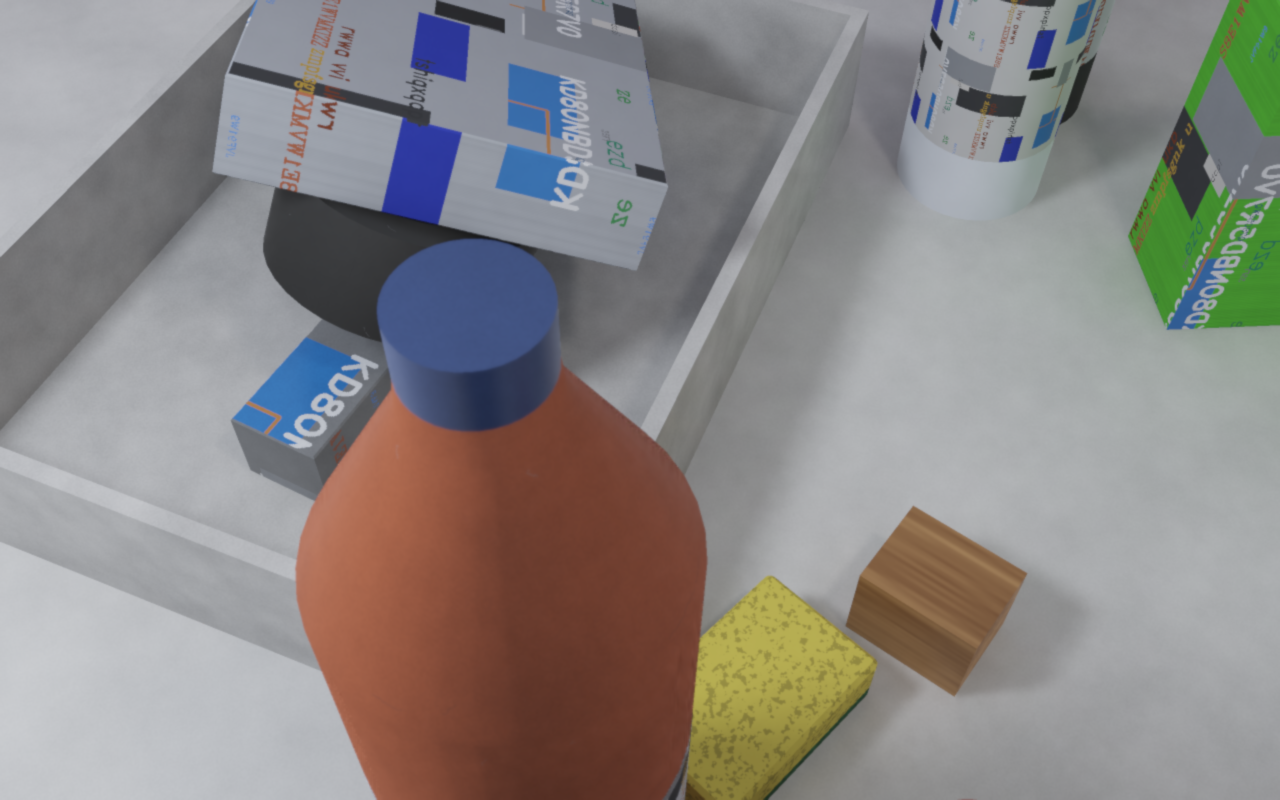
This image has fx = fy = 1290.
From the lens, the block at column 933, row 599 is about 48.7 centimeters away.
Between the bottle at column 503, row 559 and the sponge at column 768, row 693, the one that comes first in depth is the bottle.
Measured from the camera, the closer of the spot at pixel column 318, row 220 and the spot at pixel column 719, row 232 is the spot at pixel column 318, row 220.
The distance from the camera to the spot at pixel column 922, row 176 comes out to 66.8 centimeters.
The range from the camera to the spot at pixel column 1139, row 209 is 64.9 centimeters.
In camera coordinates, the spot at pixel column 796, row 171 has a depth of 60.1 centimeters.
